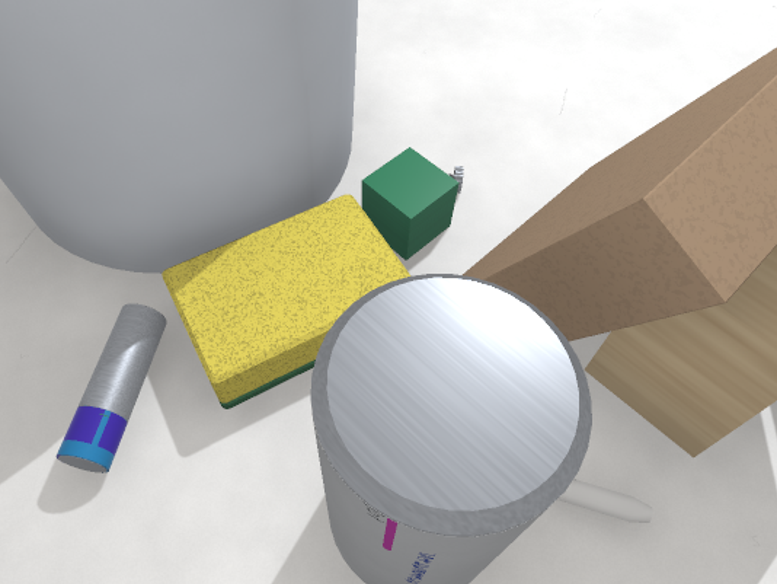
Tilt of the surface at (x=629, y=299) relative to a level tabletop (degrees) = 90 deg
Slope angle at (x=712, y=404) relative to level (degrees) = 90 deg
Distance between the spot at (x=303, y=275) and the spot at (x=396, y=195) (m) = 0.06 m
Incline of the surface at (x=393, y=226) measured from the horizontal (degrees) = 90 deg
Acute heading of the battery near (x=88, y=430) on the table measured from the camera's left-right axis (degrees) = 82 deg
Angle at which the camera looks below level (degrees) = 57 deg
